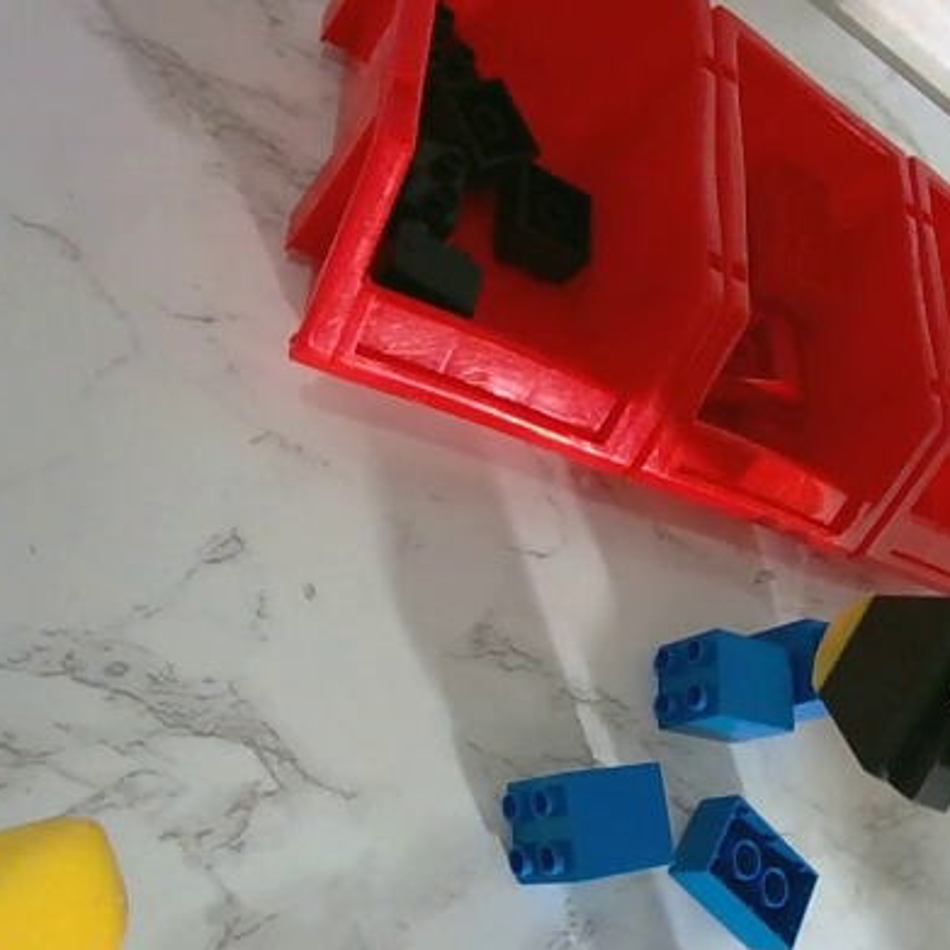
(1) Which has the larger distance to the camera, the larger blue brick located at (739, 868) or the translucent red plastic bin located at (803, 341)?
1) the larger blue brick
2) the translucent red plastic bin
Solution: 2
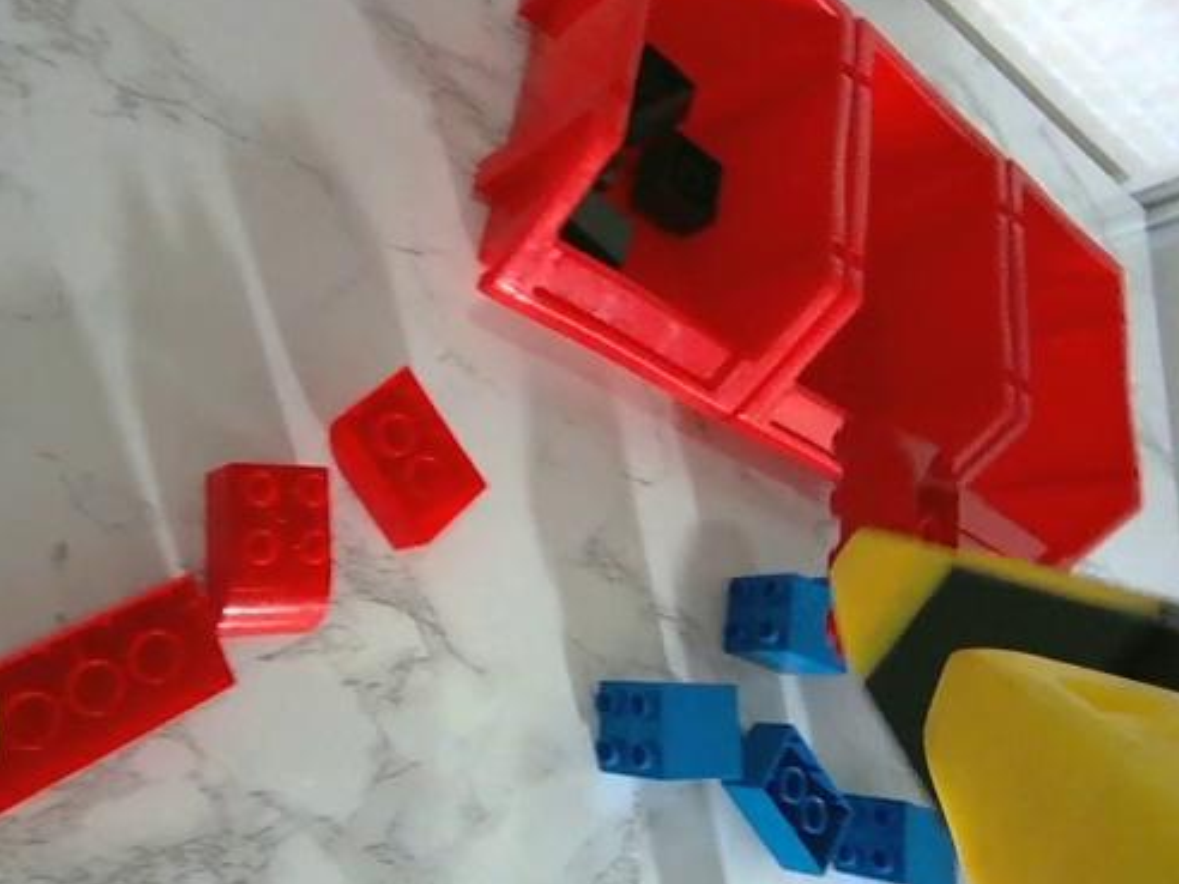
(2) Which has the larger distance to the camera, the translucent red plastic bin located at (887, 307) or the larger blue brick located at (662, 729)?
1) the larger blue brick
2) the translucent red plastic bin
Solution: 2
